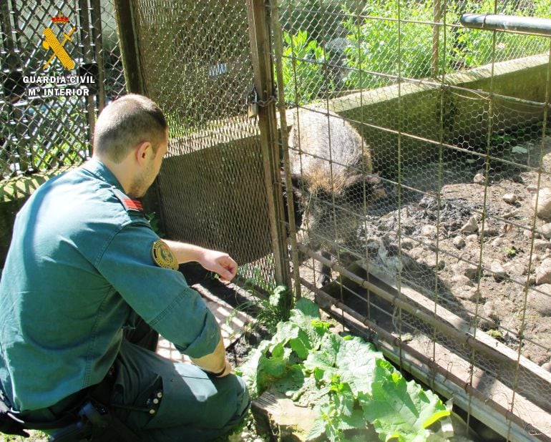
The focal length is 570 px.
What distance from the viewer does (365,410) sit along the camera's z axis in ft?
8.56

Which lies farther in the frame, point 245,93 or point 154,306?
point 245,93

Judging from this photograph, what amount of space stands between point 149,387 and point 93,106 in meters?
3.31

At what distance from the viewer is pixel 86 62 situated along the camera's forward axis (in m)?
5.06

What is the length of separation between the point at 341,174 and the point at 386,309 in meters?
1.88

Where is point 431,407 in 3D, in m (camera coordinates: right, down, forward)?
(0.71, 0.84, 2.59)

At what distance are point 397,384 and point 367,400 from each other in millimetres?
158

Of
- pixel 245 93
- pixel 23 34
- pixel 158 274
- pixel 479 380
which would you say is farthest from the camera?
pixel 23 34

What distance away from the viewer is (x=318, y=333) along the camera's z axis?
3.29 m

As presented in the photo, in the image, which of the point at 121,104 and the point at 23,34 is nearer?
the point at 121,104

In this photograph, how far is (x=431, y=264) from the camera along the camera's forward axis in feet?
13.5

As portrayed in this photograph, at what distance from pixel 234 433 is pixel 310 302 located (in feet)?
3.02

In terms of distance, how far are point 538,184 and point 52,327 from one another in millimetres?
1919

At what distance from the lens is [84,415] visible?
2354 mm

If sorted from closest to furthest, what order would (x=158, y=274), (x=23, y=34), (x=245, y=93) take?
1. (x=158, y=274)
2. (x=245, y=93)
3. (x=23, y=34)

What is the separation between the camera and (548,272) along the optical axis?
372 cm

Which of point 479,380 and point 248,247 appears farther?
point 248,247

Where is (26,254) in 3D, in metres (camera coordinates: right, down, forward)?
(-0.97, 0.13, 2.23)

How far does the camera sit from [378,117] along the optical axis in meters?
6.07

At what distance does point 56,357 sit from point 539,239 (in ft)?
11.6

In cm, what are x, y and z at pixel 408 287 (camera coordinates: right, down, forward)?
(78, 39, 339)

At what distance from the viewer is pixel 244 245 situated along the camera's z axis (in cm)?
416

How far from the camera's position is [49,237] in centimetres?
219
